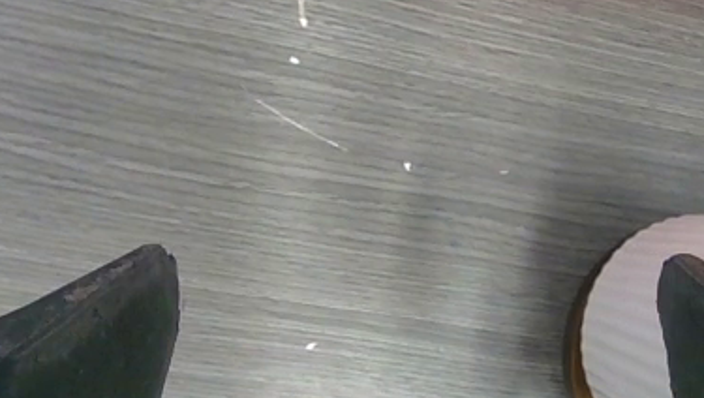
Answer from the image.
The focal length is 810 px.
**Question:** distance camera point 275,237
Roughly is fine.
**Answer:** Approx. 29 centimeters

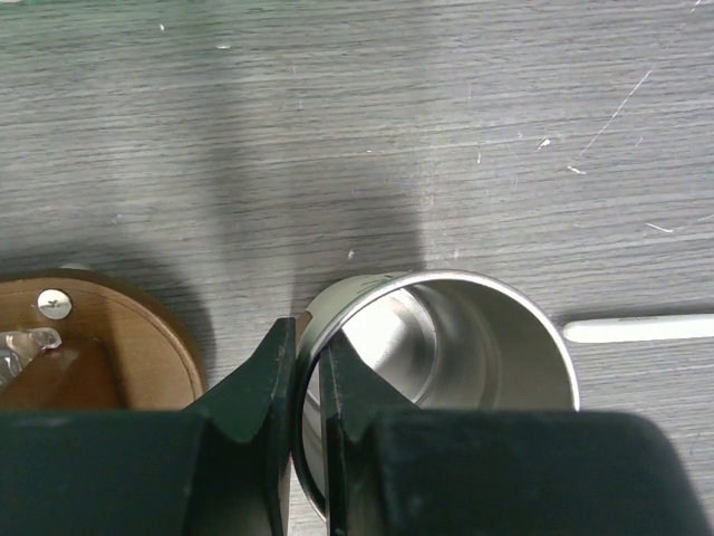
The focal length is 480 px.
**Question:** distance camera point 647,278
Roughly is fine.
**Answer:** Approx. 22 centimeters

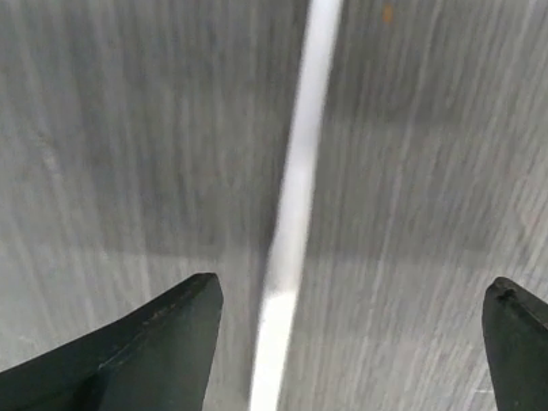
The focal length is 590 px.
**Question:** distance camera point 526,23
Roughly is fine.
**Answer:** Approx. 11 centimeters

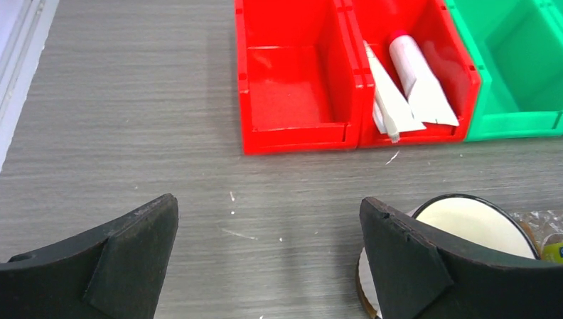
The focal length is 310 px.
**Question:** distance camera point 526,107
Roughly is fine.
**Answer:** Approx. 39 centimeters

